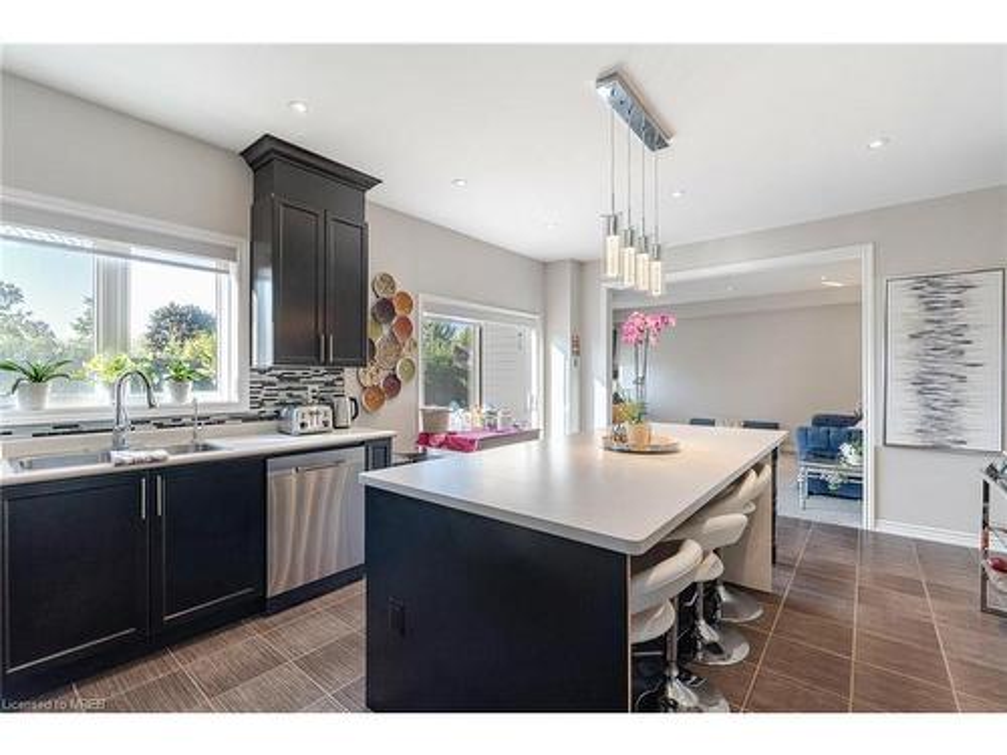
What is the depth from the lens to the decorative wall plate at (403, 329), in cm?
397.7
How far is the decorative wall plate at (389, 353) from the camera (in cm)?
386.3
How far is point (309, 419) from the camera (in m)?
3.066
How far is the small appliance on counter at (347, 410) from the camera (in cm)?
333.8
